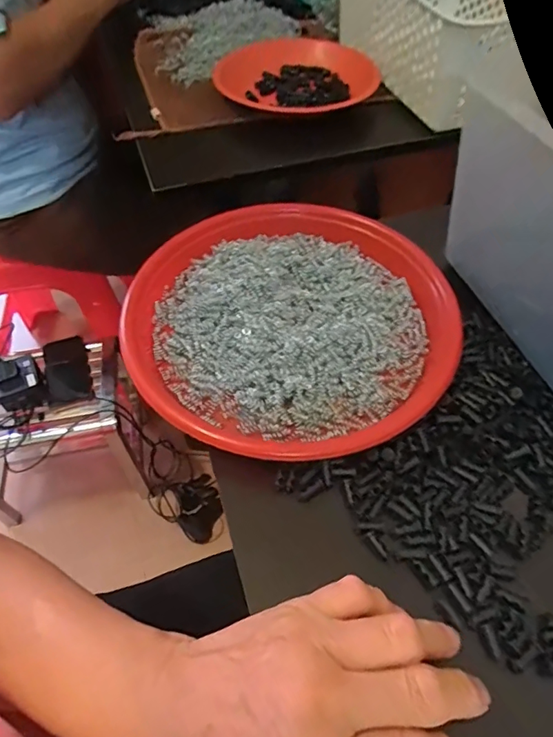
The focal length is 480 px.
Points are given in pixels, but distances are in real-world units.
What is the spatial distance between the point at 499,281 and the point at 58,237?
28.30 inches

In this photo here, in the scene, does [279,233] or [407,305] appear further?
[279,233]

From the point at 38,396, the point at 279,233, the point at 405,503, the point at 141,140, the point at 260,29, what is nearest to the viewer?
the point at 405,503

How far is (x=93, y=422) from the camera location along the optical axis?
83.5cm

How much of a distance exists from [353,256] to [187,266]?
13.9 centimetres

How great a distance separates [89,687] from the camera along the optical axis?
0.212 m

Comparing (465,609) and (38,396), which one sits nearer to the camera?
(465,609)

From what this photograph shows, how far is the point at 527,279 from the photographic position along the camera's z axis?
35.1 centimetres

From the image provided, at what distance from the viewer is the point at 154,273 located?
0.382 meters

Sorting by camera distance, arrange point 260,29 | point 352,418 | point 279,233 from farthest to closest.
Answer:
point 260,29, point 279,233, point 352,418

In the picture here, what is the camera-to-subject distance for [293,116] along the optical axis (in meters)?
0.552

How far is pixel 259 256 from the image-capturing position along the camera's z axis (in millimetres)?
398

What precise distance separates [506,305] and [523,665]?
0.768 ft

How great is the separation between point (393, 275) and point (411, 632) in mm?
278

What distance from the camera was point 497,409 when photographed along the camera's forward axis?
1.047 feet

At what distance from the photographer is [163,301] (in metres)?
0.384

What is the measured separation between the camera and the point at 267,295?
373 millimetres

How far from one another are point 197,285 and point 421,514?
0.757 feet

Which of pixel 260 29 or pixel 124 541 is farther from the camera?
pixel 124 541

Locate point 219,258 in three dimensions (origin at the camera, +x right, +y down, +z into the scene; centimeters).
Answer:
(-4.7, -9.1, 40.2)

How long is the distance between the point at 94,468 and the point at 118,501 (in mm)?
94

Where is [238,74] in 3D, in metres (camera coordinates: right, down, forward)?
(-0.048, -0.367, 0.603)

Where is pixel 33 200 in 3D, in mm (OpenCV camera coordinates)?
(-383, -265, 764)
